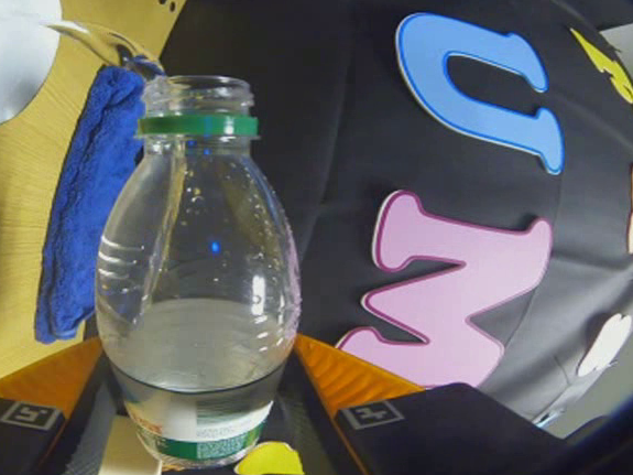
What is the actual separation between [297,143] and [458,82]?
0.914 ft

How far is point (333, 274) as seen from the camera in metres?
0.47

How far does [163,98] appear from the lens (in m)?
0.08

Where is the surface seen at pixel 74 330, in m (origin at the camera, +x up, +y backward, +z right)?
(-0.127, -0.305, -0.256)

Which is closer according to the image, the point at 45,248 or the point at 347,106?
the point at 45,248

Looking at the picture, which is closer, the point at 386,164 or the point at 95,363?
the point at 95,363

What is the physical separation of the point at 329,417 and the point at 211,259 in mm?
63

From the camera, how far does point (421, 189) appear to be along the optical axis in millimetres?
475

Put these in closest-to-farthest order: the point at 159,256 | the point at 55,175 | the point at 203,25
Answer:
the point at 159,256, the point at 55,175, the point at 203,25

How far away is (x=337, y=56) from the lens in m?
0.42

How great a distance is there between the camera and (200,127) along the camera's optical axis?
8.4 cm

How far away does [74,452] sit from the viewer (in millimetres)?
55

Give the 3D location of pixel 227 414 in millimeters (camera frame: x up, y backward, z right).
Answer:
(-71, -105, -25)

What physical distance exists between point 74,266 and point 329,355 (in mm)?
283

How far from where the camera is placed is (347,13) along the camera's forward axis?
1.266 ft

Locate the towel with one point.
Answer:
[84, 212]

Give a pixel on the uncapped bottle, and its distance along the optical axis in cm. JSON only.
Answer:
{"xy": [197, 265], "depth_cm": 8.8}

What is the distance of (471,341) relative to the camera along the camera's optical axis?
1.652 ft

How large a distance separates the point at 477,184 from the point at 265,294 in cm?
47.3
